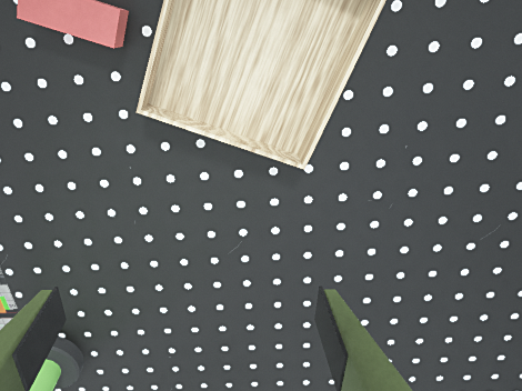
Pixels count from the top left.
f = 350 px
the block at (71, 13) side relative to gripper (left/right)	left
claw tip to the tray at (258, 34) distance	11.1 inches
the block at (71, 13) vertical offset from gripper line, tool frame	up by 3.1 inches
jaw tip to the spot at (108, 120) distance	11.8 inches
lateral move to align with the spot at (159, 47)	left by 1.9 inches
Image up/down needed from the tool axis for the spot at (159, 47)	up
